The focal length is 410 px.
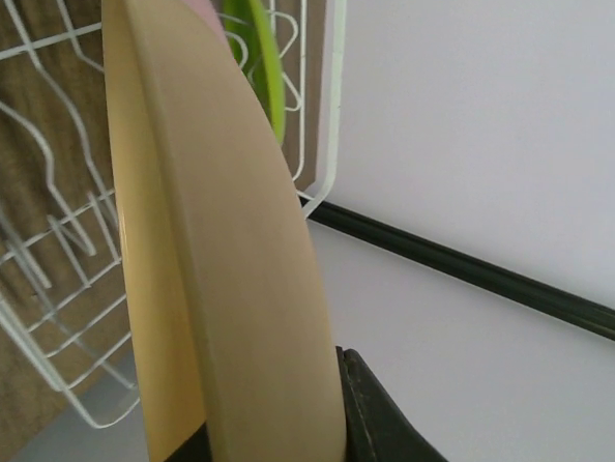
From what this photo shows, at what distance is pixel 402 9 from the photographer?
484 millimetres

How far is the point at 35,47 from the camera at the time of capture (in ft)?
0.78

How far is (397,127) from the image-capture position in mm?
572

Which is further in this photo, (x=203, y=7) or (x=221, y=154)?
(x=203, y=7)

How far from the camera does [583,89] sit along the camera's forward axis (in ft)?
1.44

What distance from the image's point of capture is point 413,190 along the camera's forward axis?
61.4cm

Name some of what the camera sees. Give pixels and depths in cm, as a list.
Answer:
- peach-tan plate (217,235): 6.0 cm

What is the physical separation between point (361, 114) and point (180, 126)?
556mm

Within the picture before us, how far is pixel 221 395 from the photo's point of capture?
0.05m

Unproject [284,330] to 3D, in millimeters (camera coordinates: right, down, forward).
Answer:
(-4, 16, 63)

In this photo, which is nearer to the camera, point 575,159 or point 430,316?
point 575,159

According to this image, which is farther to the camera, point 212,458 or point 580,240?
point 580,240

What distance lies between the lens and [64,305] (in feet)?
1.07

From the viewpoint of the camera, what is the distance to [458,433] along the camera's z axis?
437mm

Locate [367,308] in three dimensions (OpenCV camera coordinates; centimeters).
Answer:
(8.2, 10.6, 56.1)

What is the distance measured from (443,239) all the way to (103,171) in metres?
0.50

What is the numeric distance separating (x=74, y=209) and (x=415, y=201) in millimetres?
471

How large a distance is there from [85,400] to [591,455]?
54.1 centimetres
